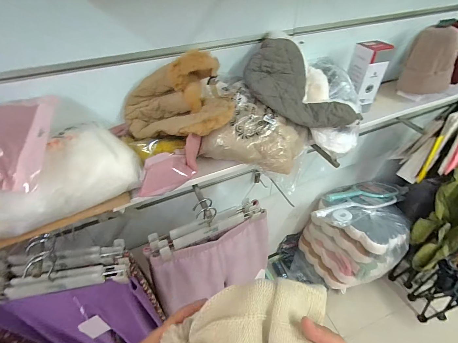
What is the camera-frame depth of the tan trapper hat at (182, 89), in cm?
60.6
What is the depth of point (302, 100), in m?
0.636
